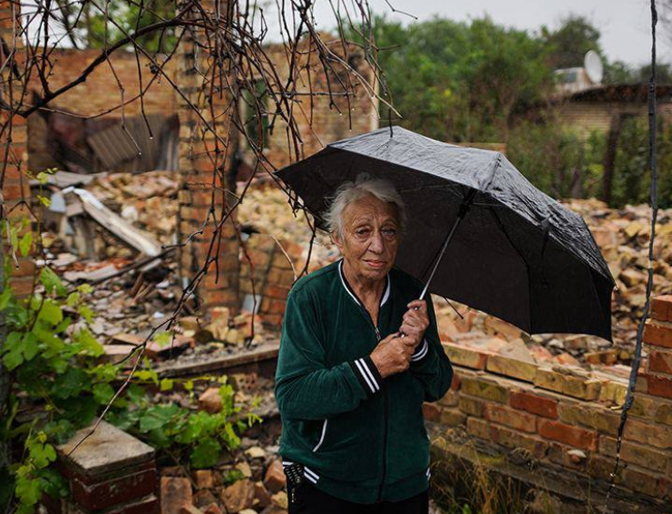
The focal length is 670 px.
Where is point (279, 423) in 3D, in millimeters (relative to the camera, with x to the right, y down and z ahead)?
(-390, 1156, 4689)

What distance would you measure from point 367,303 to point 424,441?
1.63ft

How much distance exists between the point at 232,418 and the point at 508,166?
2869mm

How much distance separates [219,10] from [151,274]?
18.4 ft

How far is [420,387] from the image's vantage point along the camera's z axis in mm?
2229

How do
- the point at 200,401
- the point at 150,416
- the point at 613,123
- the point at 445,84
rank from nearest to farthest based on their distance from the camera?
the point at 150,416 → the point at 200,401 → the point at 613,123 → the point at 445,84

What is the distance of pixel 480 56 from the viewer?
2340cm

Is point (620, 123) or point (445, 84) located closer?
point (620, 123)

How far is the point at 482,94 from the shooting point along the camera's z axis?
2185 centimetres

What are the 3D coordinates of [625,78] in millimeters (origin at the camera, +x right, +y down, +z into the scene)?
(12310, -7606, 28632)

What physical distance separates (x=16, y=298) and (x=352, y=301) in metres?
2.12

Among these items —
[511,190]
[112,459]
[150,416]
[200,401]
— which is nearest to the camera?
[511,190]

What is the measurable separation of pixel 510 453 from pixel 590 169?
41.2 ft

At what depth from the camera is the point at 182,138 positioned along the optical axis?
6437 mm

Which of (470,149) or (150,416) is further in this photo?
(150,416)

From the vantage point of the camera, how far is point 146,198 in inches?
422

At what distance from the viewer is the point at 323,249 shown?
701 centimetres

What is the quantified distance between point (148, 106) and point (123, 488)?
13107 mm

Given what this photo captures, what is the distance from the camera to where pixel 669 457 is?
297 cm

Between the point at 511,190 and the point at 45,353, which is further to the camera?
the point at 45,353

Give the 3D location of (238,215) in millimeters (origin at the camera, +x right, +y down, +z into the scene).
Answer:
(-1219, -524, 8448)

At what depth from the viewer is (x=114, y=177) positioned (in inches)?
462

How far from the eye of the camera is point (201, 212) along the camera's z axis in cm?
631
